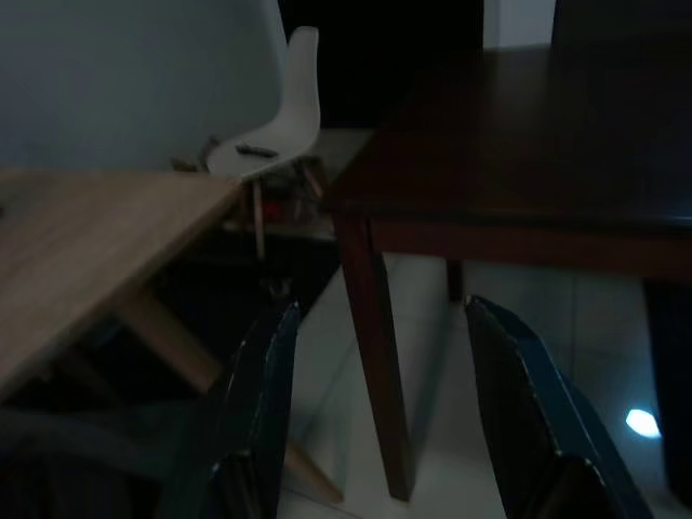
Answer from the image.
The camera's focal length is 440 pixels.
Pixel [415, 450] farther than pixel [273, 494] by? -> about 83.2cm
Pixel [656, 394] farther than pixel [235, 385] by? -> about 84.1cm
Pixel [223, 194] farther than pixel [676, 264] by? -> about 11.3cm
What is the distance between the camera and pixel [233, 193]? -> about 48.3cm
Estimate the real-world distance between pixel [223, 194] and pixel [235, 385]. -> about 42.5cm
